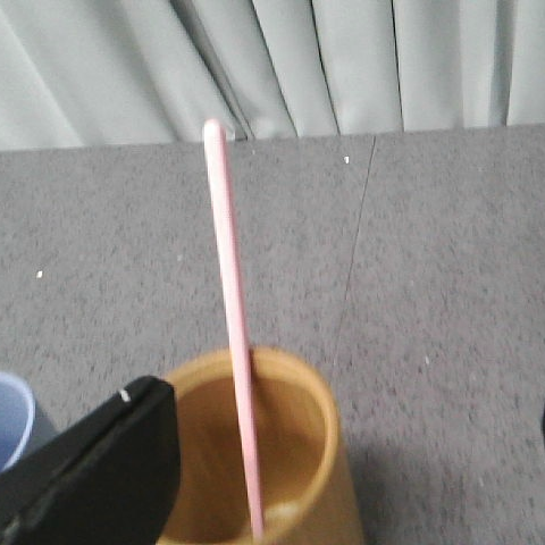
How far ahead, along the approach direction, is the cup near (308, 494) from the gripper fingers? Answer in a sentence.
The approach-axis offset between the TCP and the cup near (308, 494) is 1.9 inches.
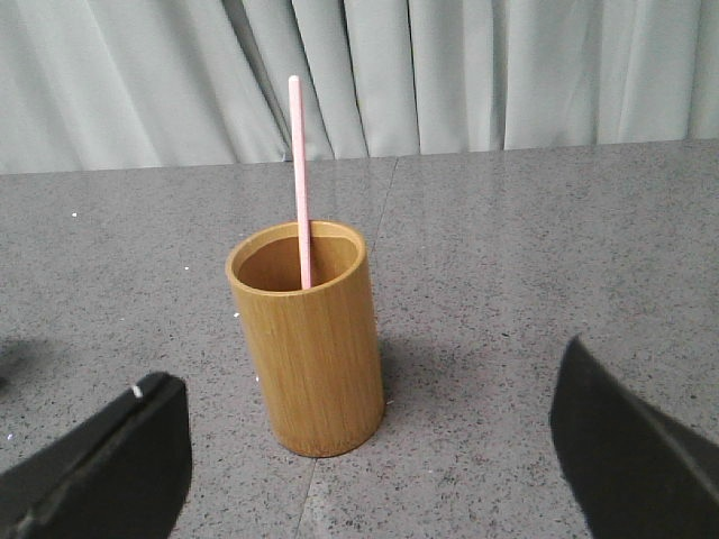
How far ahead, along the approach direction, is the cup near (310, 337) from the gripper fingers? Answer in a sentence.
The approach-axis offset between the TCP and the cup near (310, 337) is 6.7 inches.
